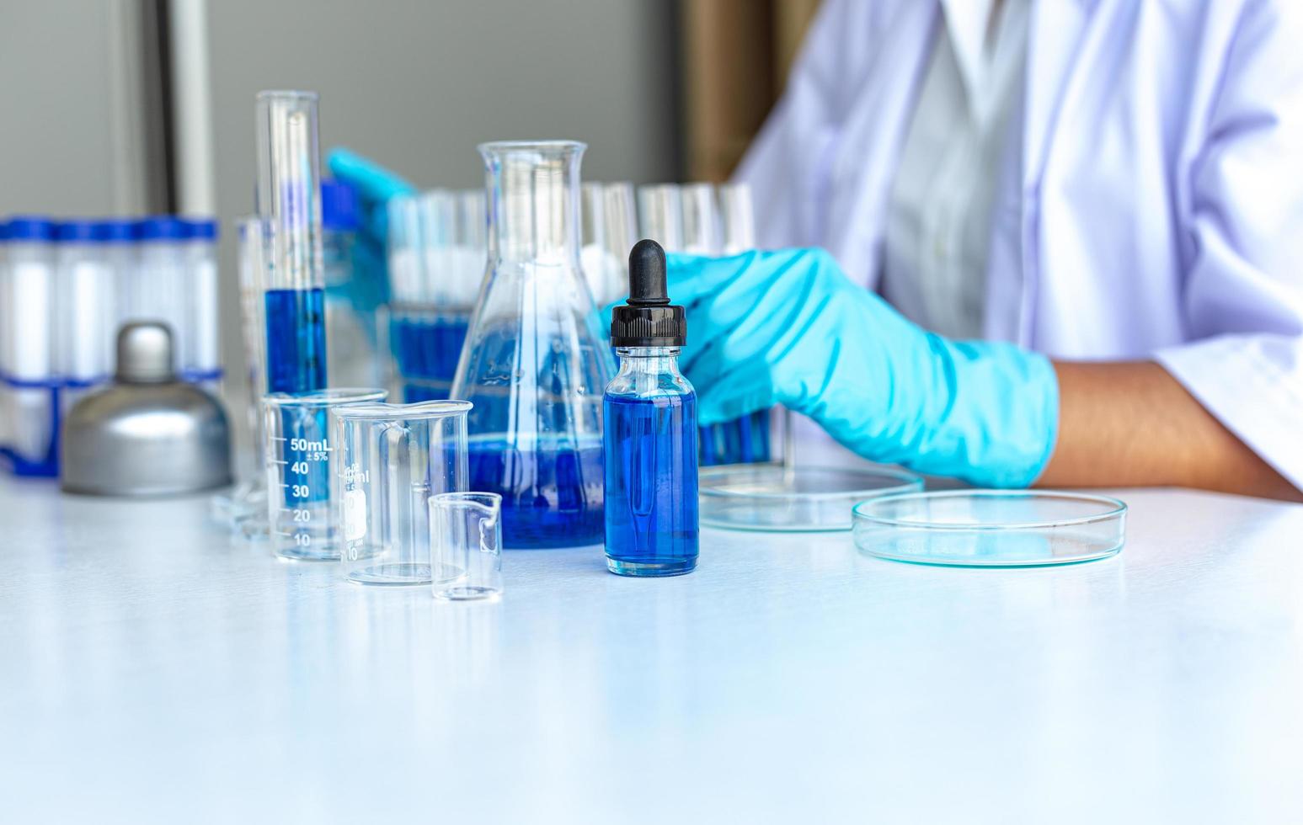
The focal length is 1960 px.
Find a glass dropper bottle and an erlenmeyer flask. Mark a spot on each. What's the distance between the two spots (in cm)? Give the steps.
Glass dropper bottle: pixel (649, 430), depth ≈ 61.6 cm
Erlenmeyer flask: pixel (538, 352), depth ≈ 66.6 cm
Difference in the image plane ≈ 4.6 cm
Depth difference = 66.6 - 61.6 = 5.0 cm
Straight-line distance = sqrt(difference in the image plane^2 + depth difference^2) = sqrt(4.6^2 + 5.0^2) = 6.8 cm
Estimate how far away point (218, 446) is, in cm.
84.2
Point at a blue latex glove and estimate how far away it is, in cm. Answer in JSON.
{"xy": [862, 369], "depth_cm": 73.9}
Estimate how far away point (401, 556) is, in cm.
65.5
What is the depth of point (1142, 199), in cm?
93.4
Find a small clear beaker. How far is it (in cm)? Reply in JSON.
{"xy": [393, 485], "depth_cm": 64.1}
